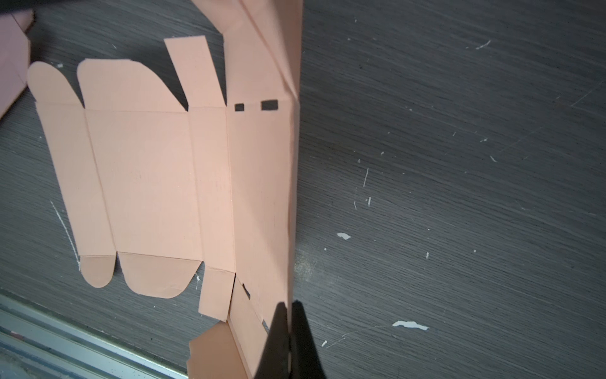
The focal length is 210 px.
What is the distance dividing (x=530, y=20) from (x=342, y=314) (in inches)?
11.32

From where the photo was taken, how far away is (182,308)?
23.7cm

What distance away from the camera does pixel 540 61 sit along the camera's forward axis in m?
0.173

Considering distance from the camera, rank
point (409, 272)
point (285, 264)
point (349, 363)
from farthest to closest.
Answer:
point (349, 363) → point (409, 272) → point (285, 264)

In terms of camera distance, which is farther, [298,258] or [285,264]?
[298,258]

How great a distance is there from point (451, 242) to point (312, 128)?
0.546 feet

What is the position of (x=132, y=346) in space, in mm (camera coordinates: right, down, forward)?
(-187, 173, 252)

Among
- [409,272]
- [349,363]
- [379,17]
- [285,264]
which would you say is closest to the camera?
[285,264]

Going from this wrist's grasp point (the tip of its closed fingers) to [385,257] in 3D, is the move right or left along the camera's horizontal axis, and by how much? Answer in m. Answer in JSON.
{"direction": "right", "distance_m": 0.096}

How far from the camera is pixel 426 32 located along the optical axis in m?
0.177

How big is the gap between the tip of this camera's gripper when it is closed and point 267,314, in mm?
38

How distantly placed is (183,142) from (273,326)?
0.567 feet

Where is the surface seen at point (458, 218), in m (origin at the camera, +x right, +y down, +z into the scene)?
(0.157, 0.023, 0.197)

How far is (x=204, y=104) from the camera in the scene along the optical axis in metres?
0.185

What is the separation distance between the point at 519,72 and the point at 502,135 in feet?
0.158

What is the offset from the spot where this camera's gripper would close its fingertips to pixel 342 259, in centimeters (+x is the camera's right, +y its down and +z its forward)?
(5.4, 1.3, 11.8)

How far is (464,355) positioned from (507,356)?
3.9 cm

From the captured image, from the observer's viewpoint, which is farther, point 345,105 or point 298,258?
point 298,258

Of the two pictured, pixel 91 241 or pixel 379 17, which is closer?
pixel 379 17

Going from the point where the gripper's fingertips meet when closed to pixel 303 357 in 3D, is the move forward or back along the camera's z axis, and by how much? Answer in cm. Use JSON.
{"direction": "back", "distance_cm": 3.1}

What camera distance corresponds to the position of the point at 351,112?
7.52 inches

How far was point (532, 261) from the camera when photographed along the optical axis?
0.197 meters

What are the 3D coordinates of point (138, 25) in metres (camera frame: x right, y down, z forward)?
(-0.139, -0.144, 0.195)

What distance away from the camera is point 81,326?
254 mm

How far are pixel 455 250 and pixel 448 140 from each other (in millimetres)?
98

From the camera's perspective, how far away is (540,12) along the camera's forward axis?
6.62 inches

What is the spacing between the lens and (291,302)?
0.091 metres
